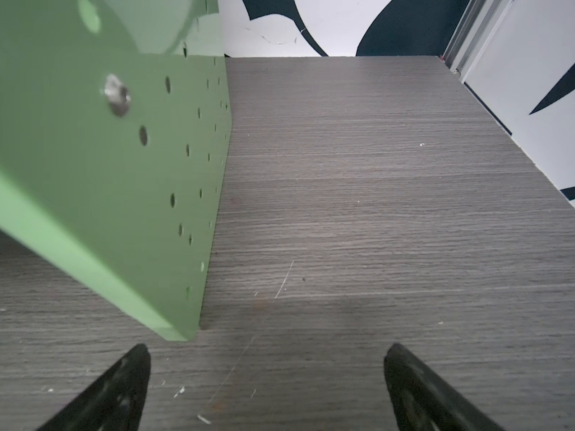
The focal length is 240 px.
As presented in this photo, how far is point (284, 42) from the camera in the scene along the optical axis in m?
0.380

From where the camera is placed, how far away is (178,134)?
0.102m

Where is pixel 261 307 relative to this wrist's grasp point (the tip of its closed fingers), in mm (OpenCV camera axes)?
(-8, 3, 57)

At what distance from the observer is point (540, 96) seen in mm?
312

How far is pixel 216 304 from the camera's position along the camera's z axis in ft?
0.489

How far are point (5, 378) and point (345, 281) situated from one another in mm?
201

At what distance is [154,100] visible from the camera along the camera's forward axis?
80 millimetres

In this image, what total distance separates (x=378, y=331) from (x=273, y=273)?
0.071 metres

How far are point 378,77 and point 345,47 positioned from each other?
100 millimetres

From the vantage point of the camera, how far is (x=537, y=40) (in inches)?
12.33

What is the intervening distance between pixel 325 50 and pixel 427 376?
43.2cm

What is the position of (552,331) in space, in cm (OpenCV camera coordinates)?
(15.7, 6.5, 15.6)

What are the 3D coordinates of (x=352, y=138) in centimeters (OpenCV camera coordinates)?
(6.6, -7.4, 25.6)

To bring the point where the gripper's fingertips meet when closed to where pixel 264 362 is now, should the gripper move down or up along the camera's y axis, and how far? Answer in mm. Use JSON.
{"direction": "down", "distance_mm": 26}

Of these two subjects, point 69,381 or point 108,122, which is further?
point 69,381

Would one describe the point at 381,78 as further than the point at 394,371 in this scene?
Yes

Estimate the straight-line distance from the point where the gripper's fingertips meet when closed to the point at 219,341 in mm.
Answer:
57

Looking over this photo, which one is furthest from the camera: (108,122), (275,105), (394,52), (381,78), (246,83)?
(394,52)

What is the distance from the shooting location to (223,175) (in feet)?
0.680

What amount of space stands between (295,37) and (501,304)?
0.396 meters

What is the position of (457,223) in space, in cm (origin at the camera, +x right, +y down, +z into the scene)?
(13.2, 0.6, 20.0)

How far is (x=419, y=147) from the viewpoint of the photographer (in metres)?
0.254

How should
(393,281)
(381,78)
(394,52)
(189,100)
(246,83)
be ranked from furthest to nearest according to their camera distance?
(394,52)
(381,78)
(246,83)
(393,281)
(189,100)

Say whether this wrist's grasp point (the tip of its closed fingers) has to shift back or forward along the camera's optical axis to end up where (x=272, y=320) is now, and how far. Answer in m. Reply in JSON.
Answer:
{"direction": "forward", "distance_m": 0.053}

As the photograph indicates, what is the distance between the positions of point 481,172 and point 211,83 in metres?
0.245

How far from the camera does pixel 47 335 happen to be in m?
0.132
